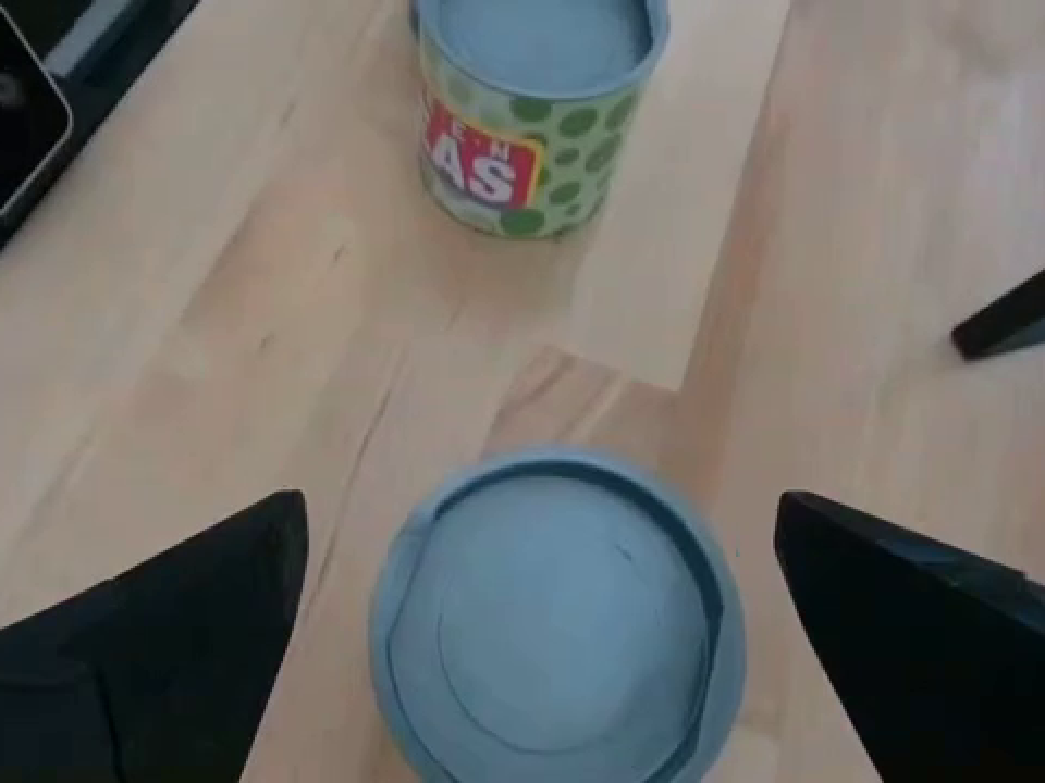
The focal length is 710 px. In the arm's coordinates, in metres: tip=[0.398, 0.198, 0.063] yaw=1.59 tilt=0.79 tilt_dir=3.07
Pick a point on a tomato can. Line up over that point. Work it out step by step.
Tomato can: pixel (554, 614)
Spot straight below the gripper: (532, 550)
Error right in the image ≈ 0.005 m
Error up in the image ≈ -0.012 m
Image right, in the arm's axes = (cos(yaw), sin(yaw)) = (cos(1.59), sin(1.59)) = (-0.019, 1.000)
Image up, in the arm's axes = (-sin(yaw), cos(yaw)) = (-1.000, -0.019)
Move = error right × image right + error up × image up = 0.005 × (-0.019, 1.000) + (-0.012) × (-1.000, -0.019) = (0.012, 0.005) m
Target = tip + move = (0.398, 0.198) + (0.012, 0.005) = (0.410, 0.203) m
Distance to move = √(0.012² + 0.005²) = 0.013 m
Already lined up (within 0.02 m)? 0.013 < 0.02, so yes
